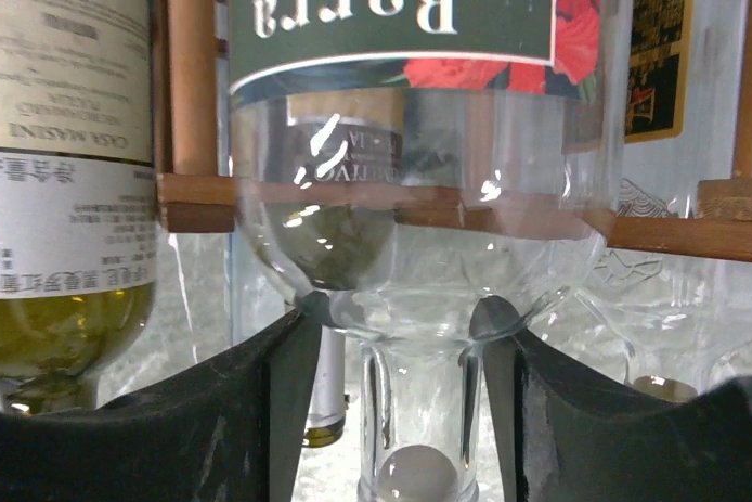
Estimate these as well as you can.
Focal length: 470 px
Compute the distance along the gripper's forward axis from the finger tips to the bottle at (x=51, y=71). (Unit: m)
0.055 m
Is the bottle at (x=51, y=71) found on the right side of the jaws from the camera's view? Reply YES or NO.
NO
